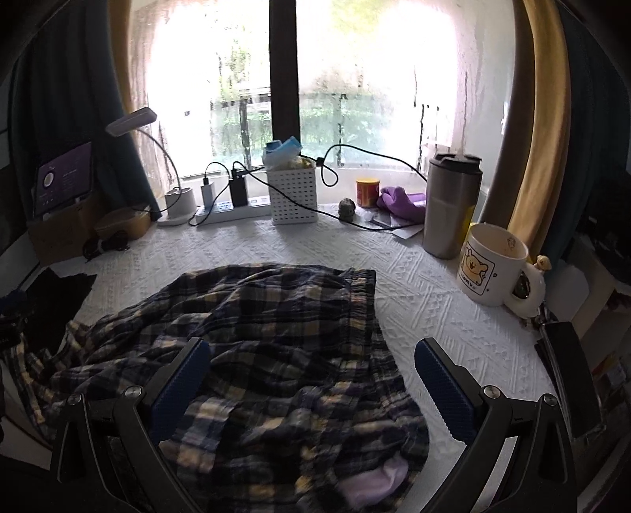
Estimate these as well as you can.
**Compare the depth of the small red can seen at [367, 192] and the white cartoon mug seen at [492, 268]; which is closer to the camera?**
the white cartoon mug

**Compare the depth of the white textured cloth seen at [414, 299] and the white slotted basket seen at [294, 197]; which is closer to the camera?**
the white textured cloth

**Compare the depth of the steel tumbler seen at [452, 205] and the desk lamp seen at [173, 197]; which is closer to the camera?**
the steel tumbler

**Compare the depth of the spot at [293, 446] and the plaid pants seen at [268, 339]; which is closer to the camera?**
the spot at [293, 446]

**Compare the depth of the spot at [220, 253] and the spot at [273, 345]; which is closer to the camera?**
the spot at [273, 345]

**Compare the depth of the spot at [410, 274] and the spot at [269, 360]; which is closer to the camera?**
the spot at [269, 360]

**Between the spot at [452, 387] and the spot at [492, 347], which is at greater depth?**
the spot at [492, 347]

